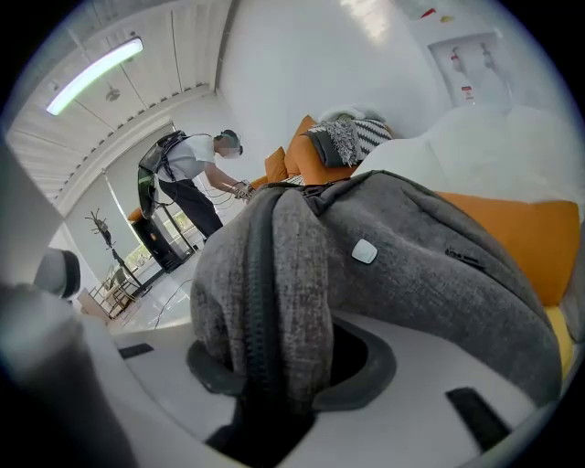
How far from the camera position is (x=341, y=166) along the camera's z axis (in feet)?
1.378

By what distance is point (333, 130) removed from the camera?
15.03 inches

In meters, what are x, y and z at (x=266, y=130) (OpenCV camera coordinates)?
(-0.337, -1.407, 1.497)

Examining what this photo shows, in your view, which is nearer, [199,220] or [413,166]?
[413,166]

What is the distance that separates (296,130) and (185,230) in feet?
8.138

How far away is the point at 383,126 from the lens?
0.493 m

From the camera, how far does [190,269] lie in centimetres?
151.5

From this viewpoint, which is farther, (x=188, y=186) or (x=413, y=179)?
(x=188, y=186)

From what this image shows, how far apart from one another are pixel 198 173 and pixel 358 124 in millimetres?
1167

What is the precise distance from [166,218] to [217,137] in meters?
1.903

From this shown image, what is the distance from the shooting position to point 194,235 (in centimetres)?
223.6

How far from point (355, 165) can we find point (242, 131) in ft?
8.252

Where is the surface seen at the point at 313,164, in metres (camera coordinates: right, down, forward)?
(0.068, -0.240, 0.411)

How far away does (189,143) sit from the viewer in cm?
79.3

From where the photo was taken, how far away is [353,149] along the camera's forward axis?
38.9 centimetres

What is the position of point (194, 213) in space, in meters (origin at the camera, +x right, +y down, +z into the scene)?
(-0.780, -0.207, 0.956)

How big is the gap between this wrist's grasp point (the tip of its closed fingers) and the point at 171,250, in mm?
2664

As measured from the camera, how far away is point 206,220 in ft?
3.290

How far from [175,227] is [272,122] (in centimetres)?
228.2

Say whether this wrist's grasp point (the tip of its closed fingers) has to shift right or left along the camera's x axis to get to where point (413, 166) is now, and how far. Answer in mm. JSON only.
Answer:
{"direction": "right", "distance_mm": 269}

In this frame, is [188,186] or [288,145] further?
[288,145]

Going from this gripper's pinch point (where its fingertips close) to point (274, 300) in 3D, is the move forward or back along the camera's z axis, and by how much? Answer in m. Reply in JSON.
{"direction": "back", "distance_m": 0.047}

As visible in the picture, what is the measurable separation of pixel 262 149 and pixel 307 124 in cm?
118.6

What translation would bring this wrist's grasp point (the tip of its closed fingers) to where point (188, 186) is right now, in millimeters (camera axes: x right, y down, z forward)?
(-792, -466, 776)

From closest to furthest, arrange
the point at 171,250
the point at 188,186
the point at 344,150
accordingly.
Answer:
the point at 344,150, the point at 188,186, the point at 171,250

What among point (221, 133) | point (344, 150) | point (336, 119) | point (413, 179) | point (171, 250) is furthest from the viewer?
point (171, 250)

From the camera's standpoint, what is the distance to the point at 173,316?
77.8 centimetres
